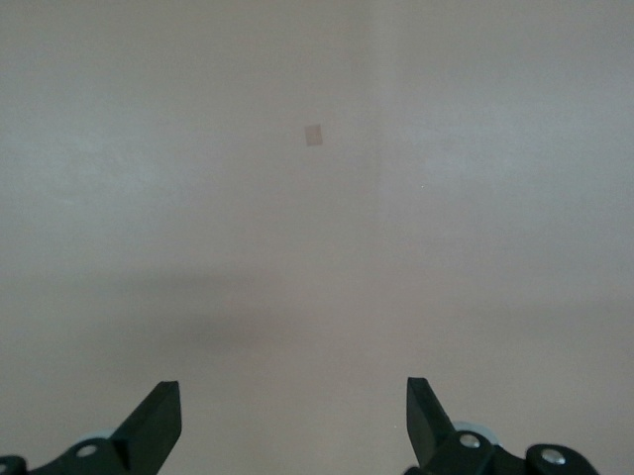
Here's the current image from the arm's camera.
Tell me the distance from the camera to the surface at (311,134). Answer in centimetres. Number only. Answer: 56.2
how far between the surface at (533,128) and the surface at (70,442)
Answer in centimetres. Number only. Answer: 87.6
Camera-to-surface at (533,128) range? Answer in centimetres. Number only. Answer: 55.4
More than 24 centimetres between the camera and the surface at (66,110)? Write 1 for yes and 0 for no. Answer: 1
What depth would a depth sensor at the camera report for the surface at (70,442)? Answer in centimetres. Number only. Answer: 62.4
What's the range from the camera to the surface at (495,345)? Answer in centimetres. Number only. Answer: 59.1
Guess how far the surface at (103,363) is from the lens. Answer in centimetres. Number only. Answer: 60.9
